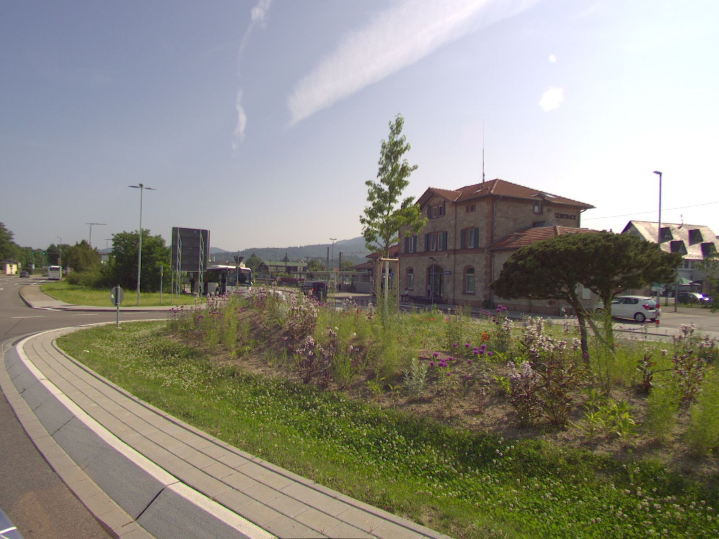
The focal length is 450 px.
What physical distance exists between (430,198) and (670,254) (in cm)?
3527

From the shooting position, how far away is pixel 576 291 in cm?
712

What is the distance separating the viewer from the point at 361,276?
6215cm

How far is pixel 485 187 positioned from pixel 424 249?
7.63 metres

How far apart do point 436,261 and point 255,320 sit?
1285 inches

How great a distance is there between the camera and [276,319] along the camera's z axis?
29.8 ft

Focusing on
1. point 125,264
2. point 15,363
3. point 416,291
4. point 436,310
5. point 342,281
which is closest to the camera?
point 15,363

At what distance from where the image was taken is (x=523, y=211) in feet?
121

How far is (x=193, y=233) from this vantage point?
37679 mm

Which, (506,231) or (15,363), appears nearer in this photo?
(15,363)

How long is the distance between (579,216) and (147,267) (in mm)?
42481

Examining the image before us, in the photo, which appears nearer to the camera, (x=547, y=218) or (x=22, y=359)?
(x=22, y=359)

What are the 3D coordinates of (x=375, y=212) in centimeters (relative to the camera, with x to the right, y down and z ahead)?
(49, -181, 1461)

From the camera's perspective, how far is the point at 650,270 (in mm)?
7463

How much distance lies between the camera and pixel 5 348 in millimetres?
9714

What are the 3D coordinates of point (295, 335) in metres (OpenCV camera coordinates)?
(-1.12, 1.13, 7.80)

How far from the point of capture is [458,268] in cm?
3877

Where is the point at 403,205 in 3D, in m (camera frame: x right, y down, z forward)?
(1.40, -2.02, 14.76)

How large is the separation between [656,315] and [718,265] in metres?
18.7

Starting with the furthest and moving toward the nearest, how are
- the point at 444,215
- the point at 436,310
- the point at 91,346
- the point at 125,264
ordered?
1. the point at 125,264
2. the point at 444,215
3. the point at 436,310
4. the point at 91,346

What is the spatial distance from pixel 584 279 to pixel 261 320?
6203 mm

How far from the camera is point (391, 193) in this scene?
48.2 feet
